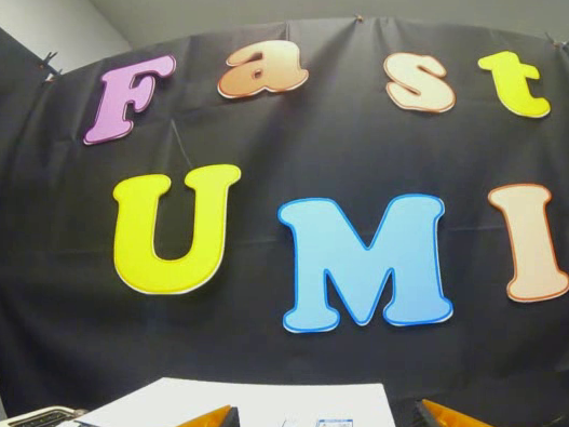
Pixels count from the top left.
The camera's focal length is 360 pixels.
### How far does the camera sit from the spot at (x=309, y=146), in cm? Roughly is fine. Use a full sentence.
The spot at (x=309, y=146) sits 77 cm from the camera.

### does the spot at (x=246, y=114) sit closer to the lens than the spot at (x=96, y=47) does
Write 1 for yes and 0 for no.
1

### What is the distance between the camera and the spot at (x=317, y=35), in cm? Roughly is fine. Use a full sentence.
The spot at (x=317, y=35) has a depth from the camera of 90 cm.

### please estimate depth for the spot at (x=245, y=258)
Give it in cm. Roughly is fine. Use a full sentence.
The distance from the camera to the spot at (x=245, y=258) is 70 cm.

### What is the depth value of the spot at (x=147, y=183), in cm? Roughly is fine. Use a full sentence.
The distance between the lens and the spot at (x=147, y=183) is 78 cm.

### camera to the spot at (x=190, y=281) distance pls
Give it in cm. Roughly is fine. Use a full sentence.
The spot at (x=190, y=281) lies at roughly 68 cm from the camera.

### How much distance lies between the spot at (x=147, y=183) and the spot at (x=190, y=281), point to point, in cm? Roughly is fine. Use a full sentence.
Measured point to point, the spot at (x=147, y=183) and the spot at (x=190, y=281) are 29 cm apart.

